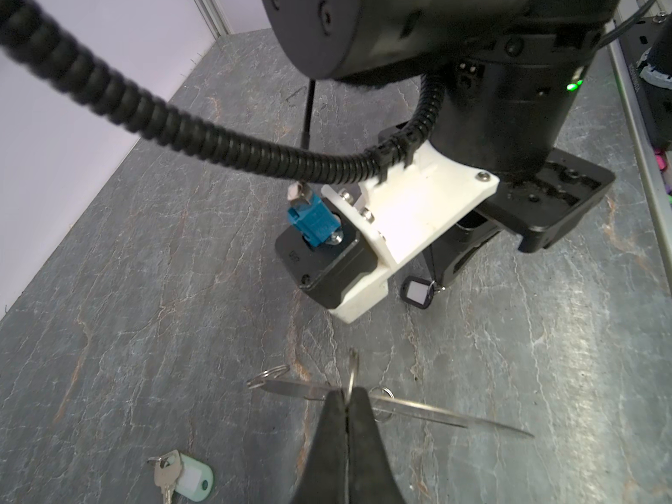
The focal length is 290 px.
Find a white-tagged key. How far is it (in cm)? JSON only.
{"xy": [180, 477], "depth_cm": 23.4}
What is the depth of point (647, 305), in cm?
21.4
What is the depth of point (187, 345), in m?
0.294
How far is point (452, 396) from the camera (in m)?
0.217
